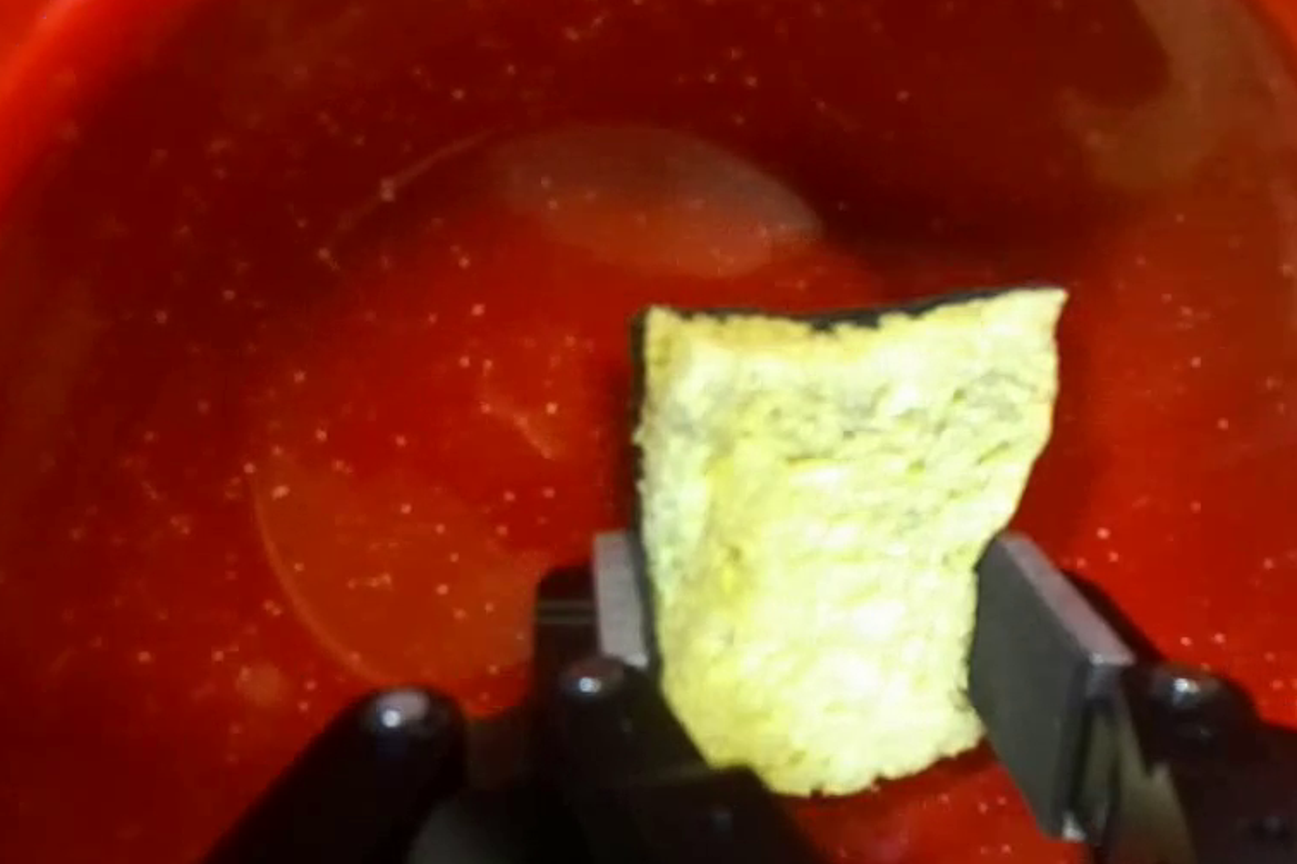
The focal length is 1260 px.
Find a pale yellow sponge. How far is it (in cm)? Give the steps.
Location: (839, 435)
Opposite edges: (850, 319), (858, 788)
Size in the image = √((858 − 850)² + (788 − 319)²) = 469 px
Real size ≈ 6.2 cm
Distance from the camera = focal length × real size ÷ size in the image = 1260 × 6.2 ÷ 469 = 16.7 cm
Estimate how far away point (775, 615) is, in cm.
16.0
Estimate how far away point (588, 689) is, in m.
0.125
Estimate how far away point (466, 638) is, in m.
0.184
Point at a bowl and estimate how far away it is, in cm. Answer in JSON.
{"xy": [313, 363], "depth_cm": 16.4}
